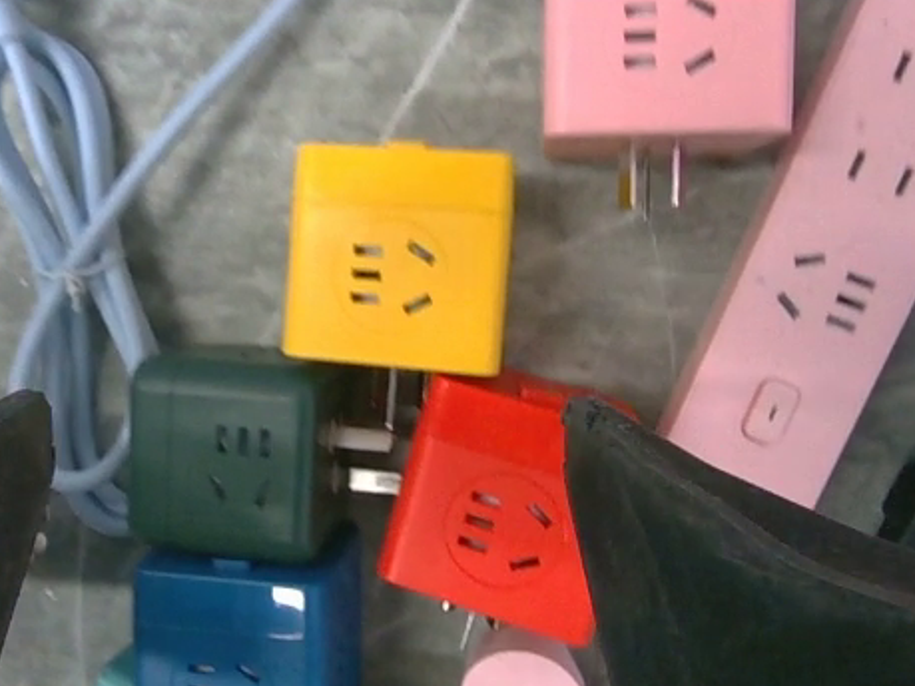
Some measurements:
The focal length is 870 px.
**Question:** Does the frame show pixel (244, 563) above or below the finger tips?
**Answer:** below

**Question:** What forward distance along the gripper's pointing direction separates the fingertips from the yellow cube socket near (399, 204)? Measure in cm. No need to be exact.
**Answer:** 9 cm

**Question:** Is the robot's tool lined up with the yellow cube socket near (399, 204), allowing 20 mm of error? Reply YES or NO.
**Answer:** NO

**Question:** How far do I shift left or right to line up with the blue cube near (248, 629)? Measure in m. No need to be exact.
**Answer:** left 0.02 m

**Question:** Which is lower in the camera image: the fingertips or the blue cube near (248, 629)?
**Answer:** the blue cube near (248, 629)

